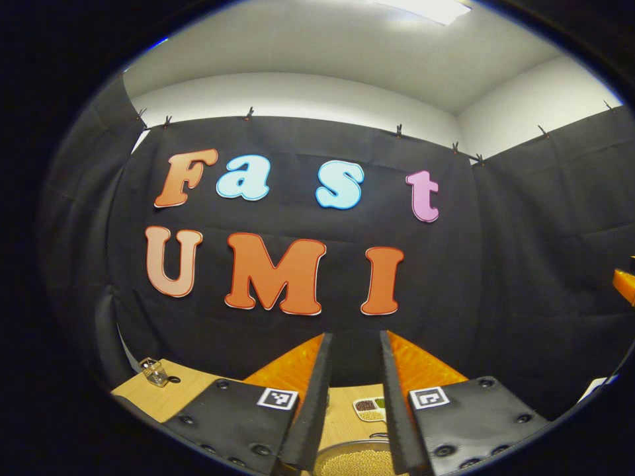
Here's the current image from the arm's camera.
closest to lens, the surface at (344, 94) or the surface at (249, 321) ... surface at (249, 321)
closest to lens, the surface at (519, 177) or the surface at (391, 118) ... surface at (519, 177)
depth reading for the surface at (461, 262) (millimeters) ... 645
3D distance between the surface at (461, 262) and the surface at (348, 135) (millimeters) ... 684
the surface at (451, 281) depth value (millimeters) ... 640
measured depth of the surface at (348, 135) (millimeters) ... 663
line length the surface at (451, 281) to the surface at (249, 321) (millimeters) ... 728
